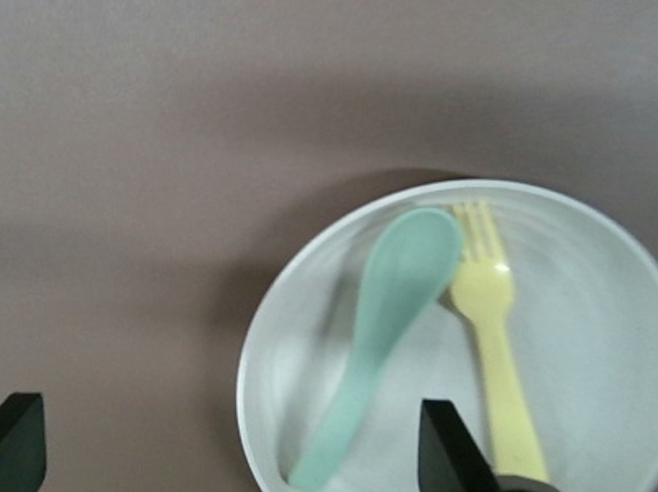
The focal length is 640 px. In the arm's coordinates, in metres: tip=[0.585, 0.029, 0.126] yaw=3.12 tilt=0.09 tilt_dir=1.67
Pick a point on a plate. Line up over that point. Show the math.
Plate: pixel (598, 327)
Spot straight below the gripper: (247, 275)
Gap right in the image ~ 0.165 m
Gap up in the image ~ -0.027 m
Image right, in the arm's axes = (cos(yaw), sin(yaw)) = (cos(3.12), sin(3.12)) = (-1.000, 0.022)
Image up, in the arm's axes = (-sin(yaw), cos(yaw)) = (-0.022, -1.000)
Move = gap right * image right + gap up * image up = 0.165 * (-1.000, 0.022) + (-0.027) * (-0.022, -1.000) = (-0.164, 0.031) m
Target = tip + move = (0.585, 0.029) + (-0.164, 0.031) = (0.421, 0.060) m
Length of the move = sqrt((-0.164)**2 + 0.031**2) = 0.167 m
Already lined up (within 0.02 m)? 0.167 >= 0.02, so no
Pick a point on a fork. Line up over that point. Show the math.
Fork: pixel (484, 286)
Spot straight below the gripper: (247, 275)
Gap right in the image ~ 0.105 m
Gap up in the image ~ -0.002 m
Image right, in the arm's axes = (cos(yaw), sin(yaw)) = (cos(3.12), sin(3.12)) = (-1.000, 0.022)
Image up, in the arm's axes = (-sin(yaw), cos(yaw)) = (-0.022, -1.000)
Move = gap right * image right + gap up * image up = 0.105 * (-1.000, 0.022) + (-0.002) * (-0.022, -1.000) = (-0.105, 0.004) m
Target = tip + move = (0.585, 0.029) + (-0.105, 0.004) = (0.480, 0.033) m
Length of the move = sqrt((-0.105)**2 + 0.004**2) = 0.105 m
Already lined up (within 0.02 m)? 0.105 >= 0.02, so no
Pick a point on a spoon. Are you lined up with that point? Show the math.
Spoon: pixel (411, 264)
Spot straight below the gripper: (247, 275)
Gap right in the image ~ 0.072 m
Gap up in the image ~ 0.010 m
Image right, in the arm's axes = (cos(yaw), sin(yaw)) = (cos(3.12), sin(3.12)) = (-1.000, 0.022)
Image up, in the arm's axes = (-sin(yaw), cos(yaw)) = (-0.022, -1.000)
Move = gap right * image right + gap up * image up = 0.072 * (-1.000, 0.022) + 0.010 * (-0.022, -1.000) = (-0.072, -0.008) m
Target = tip + move = (0.585, 0.029) + (-0.072, -0.008) = (0.513, 0.021) m
Length of the move = sqrt((-0.072)**2 + (-0.008)**2) = 0.072 m
Lined up (within 0.02 m)? 0.072 >= 0.02, so no
